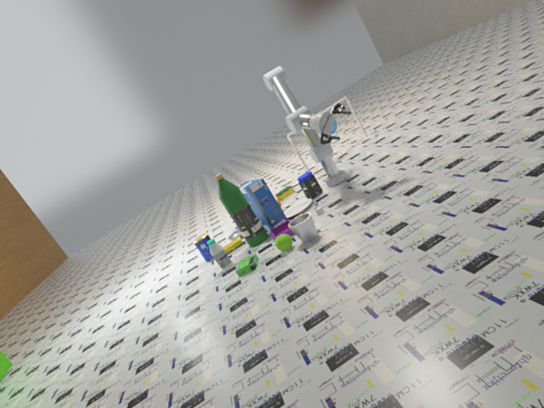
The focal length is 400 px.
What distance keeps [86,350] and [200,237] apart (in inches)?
24.14

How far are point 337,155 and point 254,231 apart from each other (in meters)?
0.91

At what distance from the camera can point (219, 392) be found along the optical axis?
83.0cm

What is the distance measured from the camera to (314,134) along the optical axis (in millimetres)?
1700

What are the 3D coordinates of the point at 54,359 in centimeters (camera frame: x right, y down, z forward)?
(-90.8, 64.9, 167.2)

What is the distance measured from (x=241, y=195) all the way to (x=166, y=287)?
21.88 inches

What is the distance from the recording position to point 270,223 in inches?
62.51

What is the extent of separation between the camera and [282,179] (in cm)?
245.7

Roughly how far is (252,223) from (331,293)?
0.65 m

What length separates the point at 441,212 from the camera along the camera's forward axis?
39.61 inches

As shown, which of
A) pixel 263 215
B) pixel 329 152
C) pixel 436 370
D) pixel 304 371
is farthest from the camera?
pixel 329 152

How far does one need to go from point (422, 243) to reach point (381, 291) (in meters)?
0.17

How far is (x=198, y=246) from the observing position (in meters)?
1.70

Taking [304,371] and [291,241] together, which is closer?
[304,371]

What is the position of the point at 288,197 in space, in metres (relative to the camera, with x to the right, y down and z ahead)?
(0.082, -0.032, 1.980)

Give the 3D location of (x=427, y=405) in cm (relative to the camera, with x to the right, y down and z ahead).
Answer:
(21.1, 27.4, 54.3)

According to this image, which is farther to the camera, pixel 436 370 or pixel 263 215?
pixel 263 215

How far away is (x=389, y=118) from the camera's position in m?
2.36

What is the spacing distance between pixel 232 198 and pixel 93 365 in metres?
0.75

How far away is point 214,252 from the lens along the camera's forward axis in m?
1.48

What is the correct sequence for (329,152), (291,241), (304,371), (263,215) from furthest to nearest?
(329,152) → (263,215) → (291,241) → (304,371)

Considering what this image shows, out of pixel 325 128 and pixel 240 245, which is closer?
pixel 325 128

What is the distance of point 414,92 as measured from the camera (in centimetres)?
269.8
